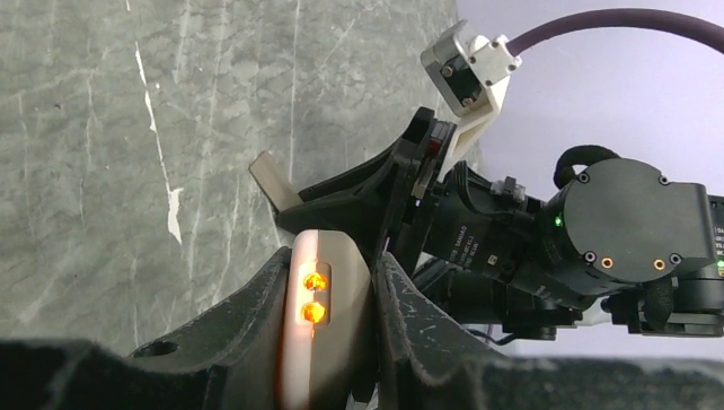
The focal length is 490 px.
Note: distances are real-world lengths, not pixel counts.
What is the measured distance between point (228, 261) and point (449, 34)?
0.189 m

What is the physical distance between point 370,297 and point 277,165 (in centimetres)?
25.4

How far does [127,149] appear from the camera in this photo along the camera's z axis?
257mm

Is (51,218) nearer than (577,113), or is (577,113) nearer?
(51,218)

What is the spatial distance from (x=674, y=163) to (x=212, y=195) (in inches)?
26.02

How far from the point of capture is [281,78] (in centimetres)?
37.2

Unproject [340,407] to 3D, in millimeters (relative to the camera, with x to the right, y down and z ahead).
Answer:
(-5, 42, 102)

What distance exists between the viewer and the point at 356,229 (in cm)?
31.6

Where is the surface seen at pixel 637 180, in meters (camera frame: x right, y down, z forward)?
(0.124, -0.011, 0.218)

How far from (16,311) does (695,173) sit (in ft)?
2.553

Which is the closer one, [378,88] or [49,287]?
[49,287]

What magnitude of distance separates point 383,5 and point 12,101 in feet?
1.361

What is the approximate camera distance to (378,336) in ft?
0.378

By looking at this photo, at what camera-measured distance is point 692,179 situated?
678mm

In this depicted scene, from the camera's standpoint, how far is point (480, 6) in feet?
2.544

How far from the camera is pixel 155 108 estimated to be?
0.898 feet

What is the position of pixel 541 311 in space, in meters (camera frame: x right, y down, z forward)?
(0.172, 0.101, 0.465)

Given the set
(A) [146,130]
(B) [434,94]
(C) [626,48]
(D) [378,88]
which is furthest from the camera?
(C) [626,48]

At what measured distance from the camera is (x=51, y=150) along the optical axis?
0.223 meters

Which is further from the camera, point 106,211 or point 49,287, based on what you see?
point 106,211

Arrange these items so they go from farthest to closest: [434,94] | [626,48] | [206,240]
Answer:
[626,48]
[434,94]
[206,240]

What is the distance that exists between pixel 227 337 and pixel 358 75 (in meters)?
0.420

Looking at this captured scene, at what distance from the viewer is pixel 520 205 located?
0.936ft
